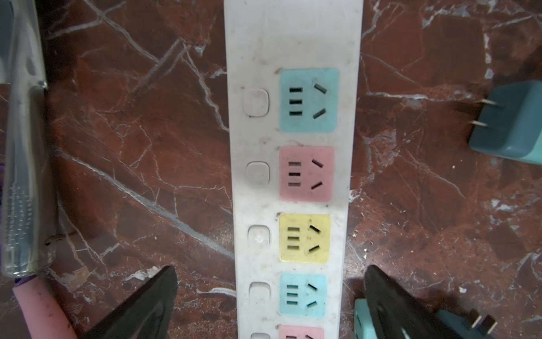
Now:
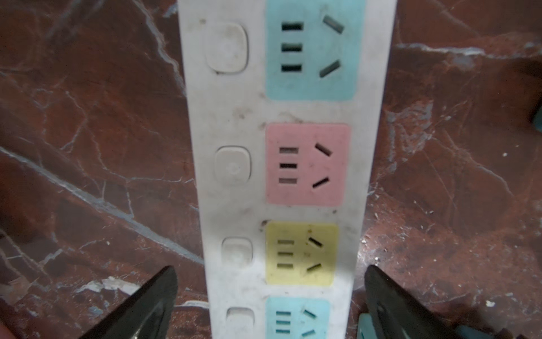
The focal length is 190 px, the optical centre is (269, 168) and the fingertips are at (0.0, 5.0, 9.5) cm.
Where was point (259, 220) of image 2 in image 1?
[275, 212]
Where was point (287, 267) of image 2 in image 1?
[295, 248]
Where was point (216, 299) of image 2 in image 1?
[242, 275]
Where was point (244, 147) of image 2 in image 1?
[265, 162]
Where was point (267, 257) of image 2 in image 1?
[280, 240]
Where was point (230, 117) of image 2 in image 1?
[257, 143]
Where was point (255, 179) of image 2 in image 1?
[272, 183]
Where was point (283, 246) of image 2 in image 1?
[291, 232]
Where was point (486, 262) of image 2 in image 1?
[453, 252]
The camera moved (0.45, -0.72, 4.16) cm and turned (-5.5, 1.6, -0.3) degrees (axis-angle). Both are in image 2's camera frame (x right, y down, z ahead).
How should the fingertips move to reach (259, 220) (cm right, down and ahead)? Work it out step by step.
Same point in image 1: (275, 212)
Lens distortion: small
With the camera's turn undone = (275, 212) rotated by (5.5, -1.6, 0.3) degrees = (269, 193)
Parallax in y = 193 - 220 = -27 px
Pixels from centre = 193 - 168 = 25 px
Depth = (focal length * move down - pixels from centre * move ahead) / parallax = (190 * (-0.72) - 25 * 4.16) / (-27) = (-136.8 - 104) / (-27) = -240.8 / (-27) = 8.9 cm
Right of the camera = (x - centre x) * depth / focal length = (259 - 269) * 8.9 / 190 = -0.5 cm
Down from the camera = (y - centre y) * depth / focal length = (220 - 168) * 8.9 / 190 = 2.4 cm
Offset = (right, down, depth) - fingertips = (-0.5, 2.4, 8.9) - (0.0, 5.0, 9.5) = (-0.5, -2.6, -0.6) cm
Between the fingers? no
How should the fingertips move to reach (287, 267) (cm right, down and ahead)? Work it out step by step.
Same point in image 1: (295, 248)
Lens distortion: small
With the camera's turn undone = (295, 248) rotated by (5.5, -1.6, 0.3) degrees = (288, 227)
Parallax in y = 227 - 267 = -40 px
Pixels from centre = 227 - 168 = 59 px
Depth = (focal length * move down - pixels from centre * move ahead) / parallax = (190 * (-0.72) - 59 * 4.16) / (-40) = (-136.8 - 245.44) / (-40) = -382.24 / (-40) = 9.6 cm
Right of the camera: about 0.9 cm
Down from the camera: about 4.6 cm
Offset = (right, down, depth) - fingertips = (0.9, 4.6, 9.6) - (0.0, 5.0, 9.5) = (0.9, -0.4, 0.1) cm
Between the fingers? yes
